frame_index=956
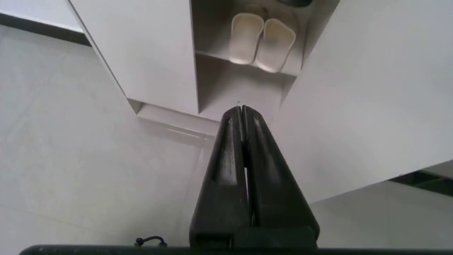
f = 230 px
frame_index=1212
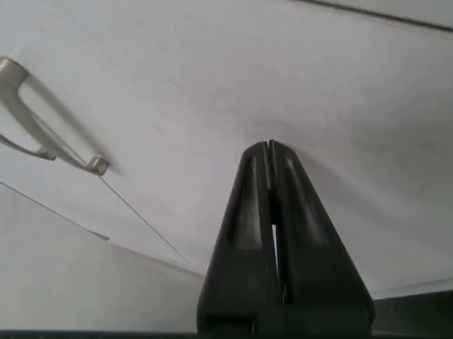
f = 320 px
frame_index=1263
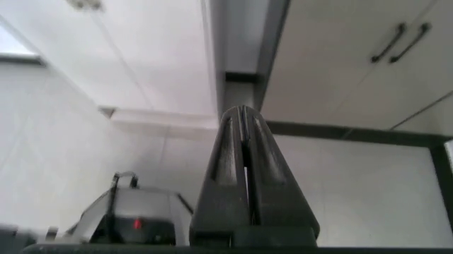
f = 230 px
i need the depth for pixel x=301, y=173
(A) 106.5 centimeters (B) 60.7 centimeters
A

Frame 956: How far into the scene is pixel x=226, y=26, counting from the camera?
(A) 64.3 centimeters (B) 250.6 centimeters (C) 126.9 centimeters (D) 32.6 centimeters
A

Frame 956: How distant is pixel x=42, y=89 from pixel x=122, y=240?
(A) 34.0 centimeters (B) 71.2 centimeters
B

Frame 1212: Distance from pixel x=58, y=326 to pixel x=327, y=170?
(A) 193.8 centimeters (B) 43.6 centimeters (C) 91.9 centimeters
C

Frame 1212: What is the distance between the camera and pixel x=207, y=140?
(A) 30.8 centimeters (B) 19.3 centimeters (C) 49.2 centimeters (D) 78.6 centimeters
B

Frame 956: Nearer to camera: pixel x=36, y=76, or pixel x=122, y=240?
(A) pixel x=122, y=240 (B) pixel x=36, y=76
A

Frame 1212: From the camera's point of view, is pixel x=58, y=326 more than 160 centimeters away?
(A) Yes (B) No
B

